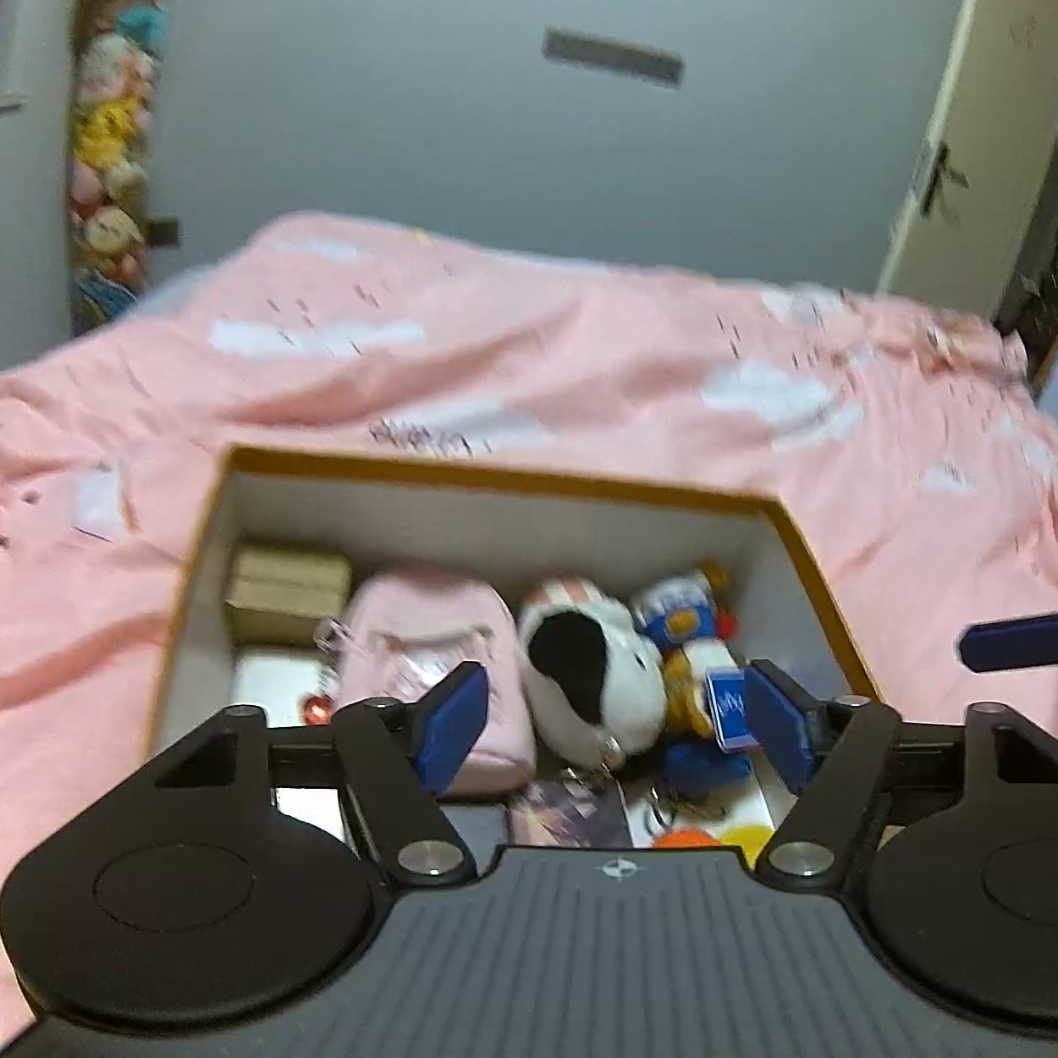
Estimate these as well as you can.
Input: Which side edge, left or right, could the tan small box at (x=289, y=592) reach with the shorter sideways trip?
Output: left
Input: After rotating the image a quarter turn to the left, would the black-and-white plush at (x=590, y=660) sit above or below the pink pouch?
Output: above
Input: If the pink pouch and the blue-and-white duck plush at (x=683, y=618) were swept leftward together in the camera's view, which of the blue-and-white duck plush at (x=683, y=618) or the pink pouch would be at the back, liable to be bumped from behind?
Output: the blue-and-white duck plush
